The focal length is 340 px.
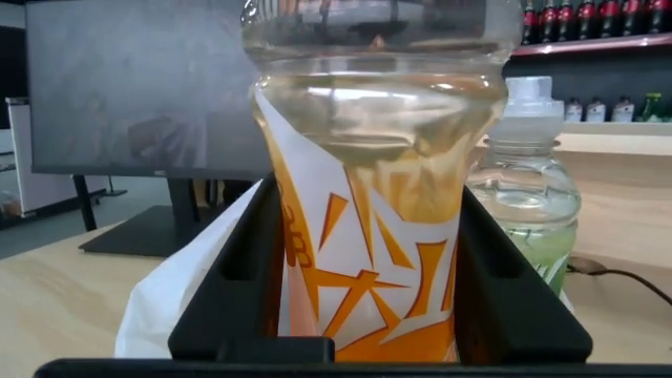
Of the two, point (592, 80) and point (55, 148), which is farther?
point (592, 80)

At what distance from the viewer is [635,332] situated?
1.061 feet

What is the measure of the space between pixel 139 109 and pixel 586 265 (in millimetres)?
676

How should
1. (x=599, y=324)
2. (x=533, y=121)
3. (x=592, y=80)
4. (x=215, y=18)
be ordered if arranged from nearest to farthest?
(x=533, y=121)
(x=599, y=324)
(x=215, y=18)
(x=592, y=80)

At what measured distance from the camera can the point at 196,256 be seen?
21.9cm

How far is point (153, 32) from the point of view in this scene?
0.528m

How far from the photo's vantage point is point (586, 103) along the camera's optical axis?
1537 mm

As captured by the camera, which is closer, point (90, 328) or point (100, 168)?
point (90, 328)

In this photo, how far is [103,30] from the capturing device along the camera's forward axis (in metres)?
0.542

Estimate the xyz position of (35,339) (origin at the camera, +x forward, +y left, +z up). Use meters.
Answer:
(0.352, 0.301, -0.150)

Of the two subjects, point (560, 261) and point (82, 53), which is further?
point (82, 53)

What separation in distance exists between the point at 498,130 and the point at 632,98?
1788 millimetres

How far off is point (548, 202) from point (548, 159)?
0.024 meters

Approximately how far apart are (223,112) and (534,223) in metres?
0.447

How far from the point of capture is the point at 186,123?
52.8cm

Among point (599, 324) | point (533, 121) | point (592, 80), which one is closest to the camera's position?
point (533, 121)

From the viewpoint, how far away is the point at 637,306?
0.360 m

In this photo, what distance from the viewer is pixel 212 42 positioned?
20.05 inches

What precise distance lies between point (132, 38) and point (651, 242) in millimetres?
777

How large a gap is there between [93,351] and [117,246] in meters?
0.233

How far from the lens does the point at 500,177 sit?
7.52 inches

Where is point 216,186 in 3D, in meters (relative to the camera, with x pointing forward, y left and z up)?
(0.684, 0.229, 0.009)

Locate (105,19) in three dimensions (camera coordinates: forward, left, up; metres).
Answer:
(0.540, 0.356, 0.270)
